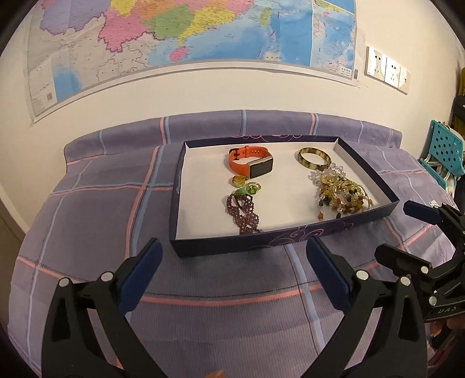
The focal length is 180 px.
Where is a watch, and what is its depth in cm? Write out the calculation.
Position in the image: (262, 166)
Edges: (228, 162), (272, 162)
Apparent span = 272 - 228 = 44 px
True span ≈ 6.2 cm
Depth = focal length * true span / apparent span = 180 * 6.2 / 44 = 25.4 cm
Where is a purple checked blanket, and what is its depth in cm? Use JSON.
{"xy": [255, 314], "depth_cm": 12.0}
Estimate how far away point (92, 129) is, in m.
0.325
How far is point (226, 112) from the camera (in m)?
0.352
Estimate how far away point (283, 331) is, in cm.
10.7
